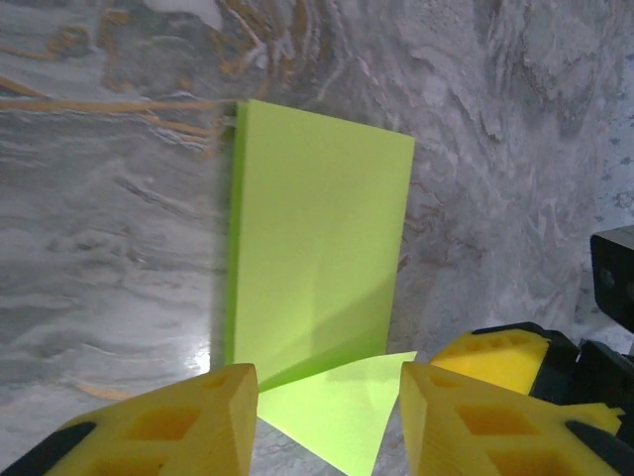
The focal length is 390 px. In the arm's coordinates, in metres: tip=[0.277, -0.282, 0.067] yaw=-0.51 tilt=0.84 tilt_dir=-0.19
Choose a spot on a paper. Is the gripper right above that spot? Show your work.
Paper: pixel (320, 187)
Going straight down, the gripper lands at: (213, 322)
Gap right in the picture ≈ 0.044 m
Gap up in the picture ≈ 0.042 m
Picture right, in the arm's axes = (cos(yaw), sin(yaw)) = (cos(-0.51), sin(-0.51)) = (0.873, -0.488)
Picture up, in the arm's axes = (-sin(yaw), cos(yaw)) = (0.488, 0.873)
Move = gap right × picture right + gap up × picture up = 0.044 × (0.873, -0.488) + 0.042 × (0.488, 0.873) = (0.059, 0.015) m
Goal = tip + move = (0.277, -0.282) + (0.059, 0.015) = (0.336, -0.267) m
Distance to move = √(0.059² + 0.015²) = 0.061 m
Lined up (within 0.02 m)? 0.061 ≥ 0.02, so no
